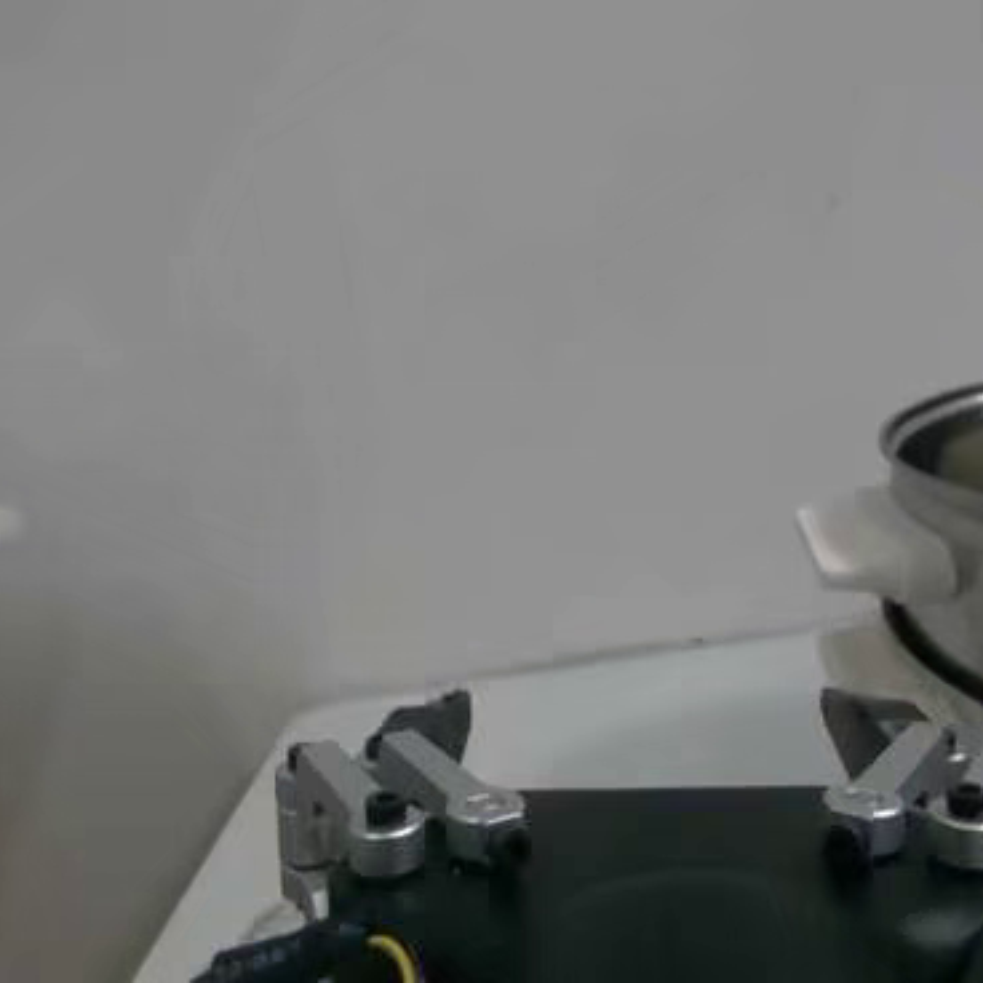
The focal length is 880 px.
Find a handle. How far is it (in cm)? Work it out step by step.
Location: (877, 554)
Edges: (818, 571), (935, 534)
Apparent span = sqrt((935 - 818)^2 + (571 - 534)^2) = 123 px
Actual span ≈ 4.3 cm
Depth = focal length * actual span / apparent span = 880 * 4.3 / 123 = 30.8 cm
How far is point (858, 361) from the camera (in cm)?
65.5
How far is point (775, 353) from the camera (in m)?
0.65
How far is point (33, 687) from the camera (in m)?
0.69
